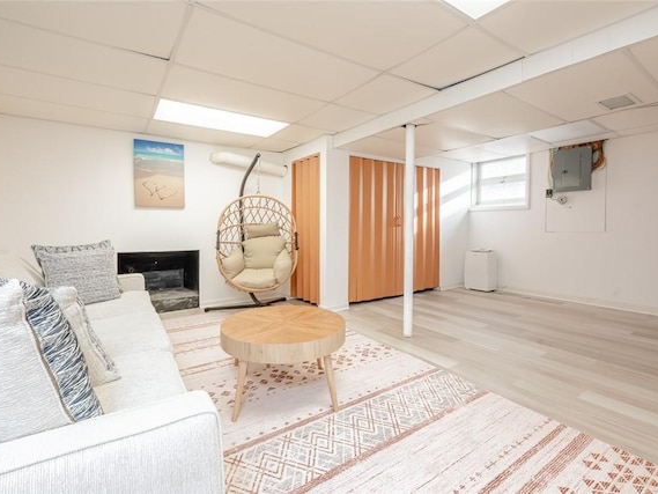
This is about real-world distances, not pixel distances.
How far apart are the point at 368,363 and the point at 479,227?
4.20m

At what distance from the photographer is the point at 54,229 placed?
11.2 ft

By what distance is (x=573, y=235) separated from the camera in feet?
15.3

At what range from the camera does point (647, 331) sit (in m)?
3.37

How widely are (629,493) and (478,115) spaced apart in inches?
109

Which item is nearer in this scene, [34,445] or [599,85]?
[34,445]

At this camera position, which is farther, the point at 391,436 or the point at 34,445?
the point at 391,436

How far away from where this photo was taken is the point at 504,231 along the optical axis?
5.42 m

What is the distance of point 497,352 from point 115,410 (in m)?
2.78

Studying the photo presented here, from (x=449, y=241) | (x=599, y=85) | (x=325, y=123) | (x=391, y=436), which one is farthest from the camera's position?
(x=449, y=241)

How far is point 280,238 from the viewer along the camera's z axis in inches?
171

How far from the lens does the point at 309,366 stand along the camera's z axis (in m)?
2.49

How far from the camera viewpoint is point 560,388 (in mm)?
2195

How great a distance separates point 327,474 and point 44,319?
4.02ft

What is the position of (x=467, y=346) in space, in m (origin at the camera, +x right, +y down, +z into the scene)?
(1.23, 0.88, 2.94)

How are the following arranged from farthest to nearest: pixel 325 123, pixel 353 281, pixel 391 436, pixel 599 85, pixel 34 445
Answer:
pixel 353 281 → pixel 325 123 → pixel 599 85 → pixel 391 436 → pixel 34 445

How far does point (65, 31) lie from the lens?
1859 mm

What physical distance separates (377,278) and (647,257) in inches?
127

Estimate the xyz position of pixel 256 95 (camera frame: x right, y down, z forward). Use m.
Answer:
(-0.63, -1.30, 2.78)

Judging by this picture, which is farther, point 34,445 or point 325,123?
point 325,123

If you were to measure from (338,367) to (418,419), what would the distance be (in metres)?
0.76

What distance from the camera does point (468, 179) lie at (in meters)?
5.90

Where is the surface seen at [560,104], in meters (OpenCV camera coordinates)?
(1.92, -1.19, 2.79)
